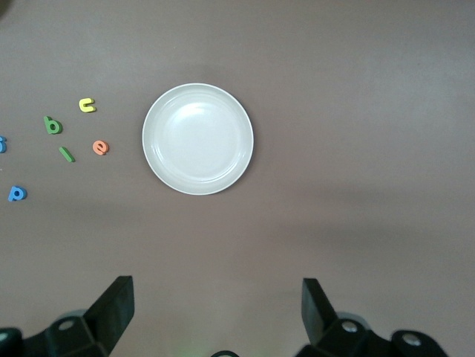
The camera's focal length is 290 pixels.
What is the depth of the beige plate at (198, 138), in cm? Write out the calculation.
Physical span ≈ 20.1 cm
Edge pixels: (198, 83), (198, 195)
Span in the image = 195 - 83 = 112 px
Distance = focal length × physical span / span in the image = 290 × 20.1 / 112 = 52.0 cm
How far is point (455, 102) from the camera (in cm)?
51.4
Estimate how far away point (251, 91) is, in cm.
51.7
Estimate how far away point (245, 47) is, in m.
0.50
